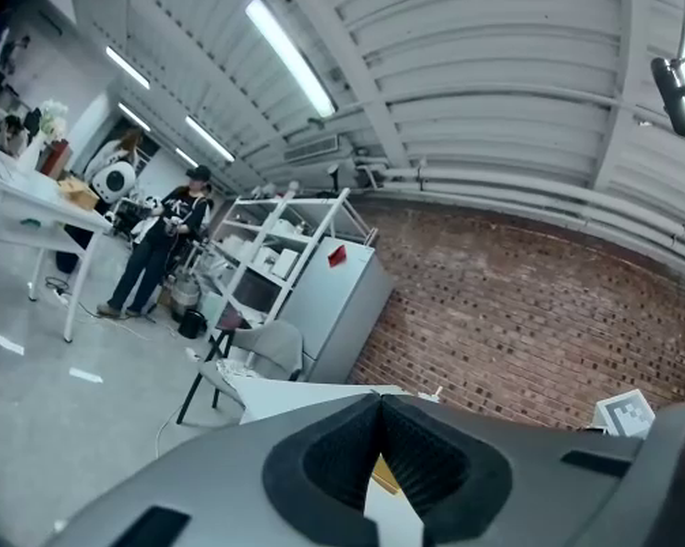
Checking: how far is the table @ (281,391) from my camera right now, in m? 0.56 m
